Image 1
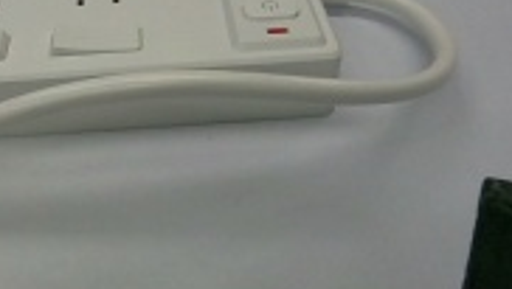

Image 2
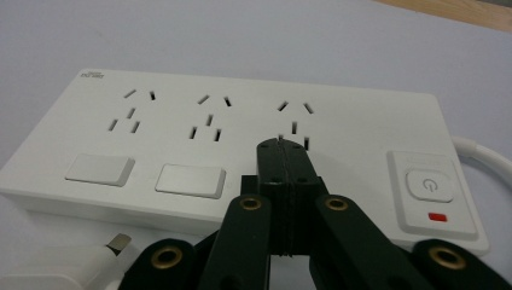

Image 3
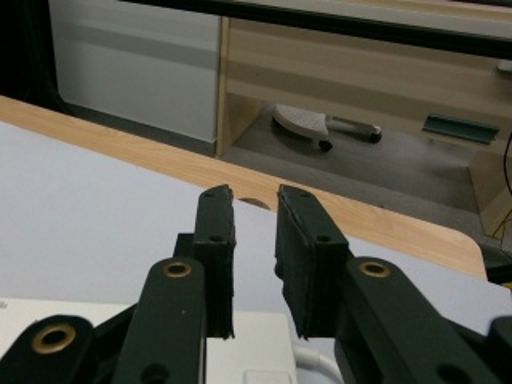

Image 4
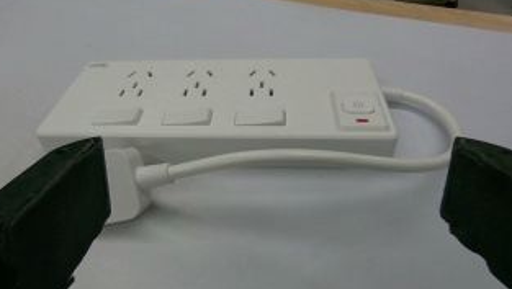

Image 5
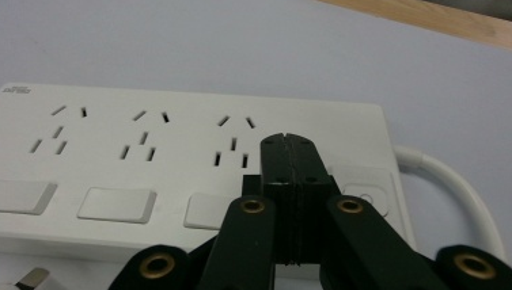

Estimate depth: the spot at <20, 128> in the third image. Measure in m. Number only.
0.464
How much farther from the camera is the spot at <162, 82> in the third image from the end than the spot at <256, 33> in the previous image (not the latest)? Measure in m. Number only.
1.170
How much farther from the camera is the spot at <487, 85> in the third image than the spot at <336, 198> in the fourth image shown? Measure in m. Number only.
1.012
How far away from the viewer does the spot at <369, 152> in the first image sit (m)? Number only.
0.199
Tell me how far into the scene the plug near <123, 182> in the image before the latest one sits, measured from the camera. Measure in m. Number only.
0.173
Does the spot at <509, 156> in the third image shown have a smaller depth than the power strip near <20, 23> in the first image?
no
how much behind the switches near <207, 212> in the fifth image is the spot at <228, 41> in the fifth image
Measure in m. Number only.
0.114
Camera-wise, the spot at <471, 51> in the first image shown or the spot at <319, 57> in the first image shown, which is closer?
spot at <319, 57> in the first image shown
